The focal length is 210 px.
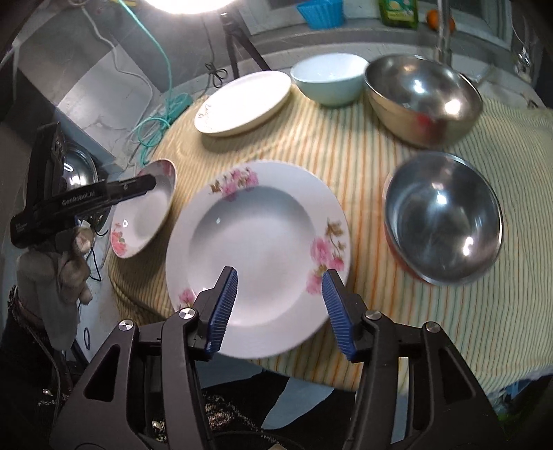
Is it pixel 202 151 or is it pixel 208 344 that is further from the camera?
pixel 202 151

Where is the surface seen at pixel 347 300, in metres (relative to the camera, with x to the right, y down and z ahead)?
(0.030, 0.034, 0.084)

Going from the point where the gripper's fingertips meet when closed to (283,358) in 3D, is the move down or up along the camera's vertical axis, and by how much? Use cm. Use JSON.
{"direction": "down", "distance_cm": 7.9}

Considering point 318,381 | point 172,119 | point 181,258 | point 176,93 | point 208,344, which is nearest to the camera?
point 208,344

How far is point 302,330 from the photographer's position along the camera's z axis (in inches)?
5.73

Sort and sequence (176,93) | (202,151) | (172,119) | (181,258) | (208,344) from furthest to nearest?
1. (176,93)
2. (172,119)
3. (202,151)
4. (181,258)
5. (208,344)

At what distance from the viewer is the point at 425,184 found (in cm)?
15.6

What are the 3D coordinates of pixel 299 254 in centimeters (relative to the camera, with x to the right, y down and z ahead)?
(1.8, 2.7, 17.6)

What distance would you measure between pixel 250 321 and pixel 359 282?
97mm

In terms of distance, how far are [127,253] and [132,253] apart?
0.01 metres

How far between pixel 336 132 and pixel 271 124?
98mm

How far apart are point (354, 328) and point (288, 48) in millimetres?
543

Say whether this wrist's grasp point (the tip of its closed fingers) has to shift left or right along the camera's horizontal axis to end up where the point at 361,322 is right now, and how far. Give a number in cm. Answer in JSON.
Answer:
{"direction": "right", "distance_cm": 3.1}

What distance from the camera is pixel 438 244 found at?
145mm

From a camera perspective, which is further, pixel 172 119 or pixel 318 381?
pixel 172 119

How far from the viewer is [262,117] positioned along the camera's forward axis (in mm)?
284

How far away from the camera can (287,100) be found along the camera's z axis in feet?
0.99

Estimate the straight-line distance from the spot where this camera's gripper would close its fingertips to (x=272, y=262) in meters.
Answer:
0.06

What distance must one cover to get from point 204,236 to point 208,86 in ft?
1.73

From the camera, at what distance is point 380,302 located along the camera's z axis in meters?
0.15

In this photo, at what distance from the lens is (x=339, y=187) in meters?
0.20

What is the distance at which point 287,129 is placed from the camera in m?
0.27

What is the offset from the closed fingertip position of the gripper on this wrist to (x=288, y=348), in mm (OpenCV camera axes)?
(6, 57, 11)

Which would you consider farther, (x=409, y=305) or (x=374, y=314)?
(x=409, y=305)

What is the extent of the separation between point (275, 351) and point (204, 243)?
0.13m

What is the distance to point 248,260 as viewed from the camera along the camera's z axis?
193mm

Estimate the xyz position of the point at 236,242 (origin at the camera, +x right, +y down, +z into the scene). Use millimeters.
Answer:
(-41, 20, 206)
